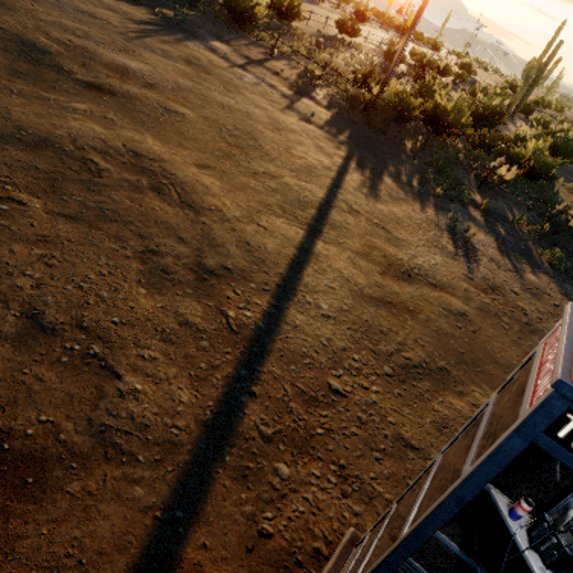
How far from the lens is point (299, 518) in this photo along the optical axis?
13.2 feet

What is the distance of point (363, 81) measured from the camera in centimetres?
2127

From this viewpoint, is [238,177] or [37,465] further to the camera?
[238,177]

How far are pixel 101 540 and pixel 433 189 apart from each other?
13.3m

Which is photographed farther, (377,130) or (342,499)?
(377,130)

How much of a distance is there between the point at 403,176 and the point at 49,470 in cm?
1266

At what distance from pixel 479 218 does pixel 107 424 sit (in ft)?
40.9

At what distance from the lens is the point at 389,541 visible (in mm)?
2814

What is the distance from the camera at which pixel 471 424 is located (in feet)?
9.93

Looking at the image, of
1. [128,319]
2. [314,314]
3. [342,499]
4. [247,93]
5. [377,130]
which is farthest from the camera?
[377,130]

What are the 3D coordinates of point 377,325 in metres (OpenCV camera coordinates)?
(1.32, 0.57, 7.05)

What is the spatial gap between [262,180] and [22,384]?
6.50m

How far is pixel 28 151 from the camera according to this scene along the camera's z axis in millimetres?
6947

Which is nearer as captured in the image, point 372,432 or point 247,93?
point 372,432

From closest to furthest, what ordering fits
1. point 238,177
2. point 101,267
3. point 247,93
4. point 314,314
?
point 101,267 → point 314,314 → point 238,177 → point 247,93

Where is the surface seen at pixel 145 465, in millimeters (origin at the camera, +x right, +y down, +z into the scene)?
(-1136, 1449, 3891)

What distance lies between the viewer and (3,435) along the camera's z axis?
3.63 m

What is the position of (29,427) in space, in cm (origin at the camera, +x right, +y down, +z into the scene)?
(-199, 110, 375)

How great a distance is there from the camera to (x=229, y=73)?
15.0 metres

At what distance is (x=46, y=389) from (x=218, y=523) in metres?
1.82

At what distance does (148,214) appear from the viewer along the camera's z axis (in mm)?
6891

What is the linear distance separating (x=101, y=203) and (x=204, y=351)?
111 inches

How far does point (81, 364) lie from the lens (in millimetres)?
4429
